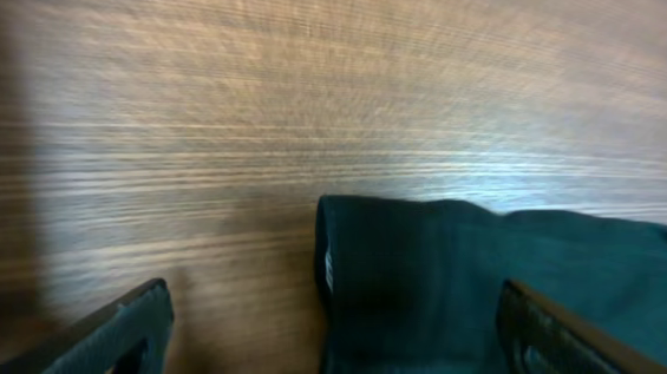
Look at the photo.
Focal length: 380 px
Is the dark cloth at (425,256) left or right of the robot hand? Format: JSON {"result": "right"}
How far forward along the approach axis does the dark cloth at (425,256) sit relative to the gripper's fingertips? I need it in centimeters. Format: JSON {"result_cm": 4.3}
